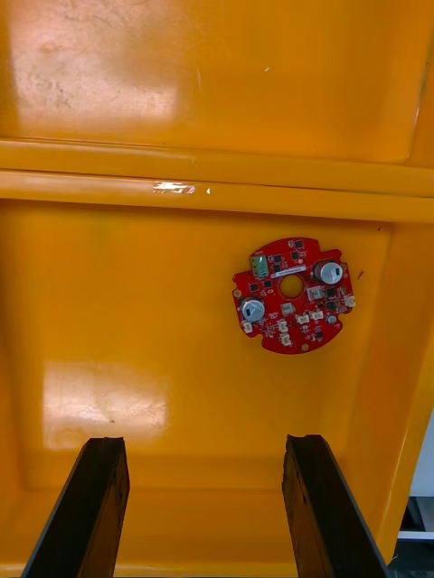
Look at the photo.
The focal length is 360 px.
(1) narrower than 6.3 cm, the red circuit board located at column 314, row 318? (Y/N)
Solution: N
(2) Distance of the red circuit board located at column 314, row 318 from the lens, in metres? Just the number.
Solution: 0.273
